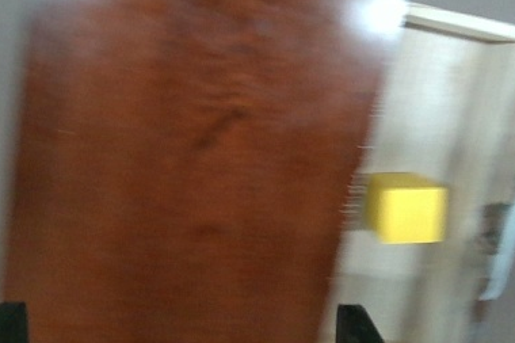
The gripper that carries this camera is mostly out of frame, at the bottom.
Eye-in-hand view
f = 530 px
Operator: Distance of the box at pixel (x=184, y=155) from the gripper fingertips, in cm?
Robot: Around 22 cm to the box at pixel (x=184, y=155).
